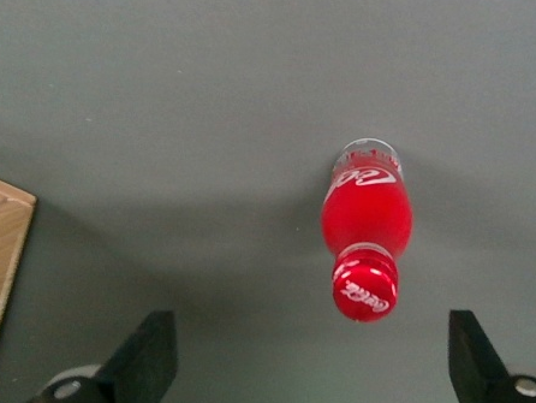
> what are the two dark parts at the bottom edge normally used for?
gripping and picking things up
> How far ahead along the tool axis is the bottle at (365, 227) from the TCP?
60 millimetres
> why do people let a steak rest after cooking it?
resting helps the meat hold on to its juices when you cut it.
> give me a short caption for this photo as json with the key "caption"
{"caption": "a red coca-cola bottle on a grey surface, seen from above between two gripper fingers"}
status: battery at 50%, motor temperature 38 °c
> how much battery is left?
the battery is at 50%.
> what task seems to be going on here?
the gripper seems to be lining up to grab the red bottle.
